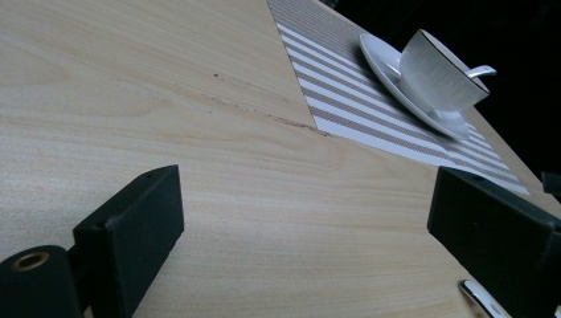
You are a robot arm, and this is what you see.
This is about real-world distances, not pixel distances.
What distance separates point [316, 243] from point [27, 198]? Roughly 11.3 cm.
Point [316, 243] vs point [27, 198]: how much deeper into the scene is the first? Roughly 5.3 cm.
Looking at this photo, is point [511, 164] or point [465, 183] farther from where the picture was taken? Point [511, 164].
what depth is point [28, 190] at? Roughly 9.0 cm.
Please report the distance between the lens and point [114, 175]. Roughly 10.7 cm.
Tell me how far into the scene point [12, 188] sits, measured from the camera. Roughly 8.8 cm.
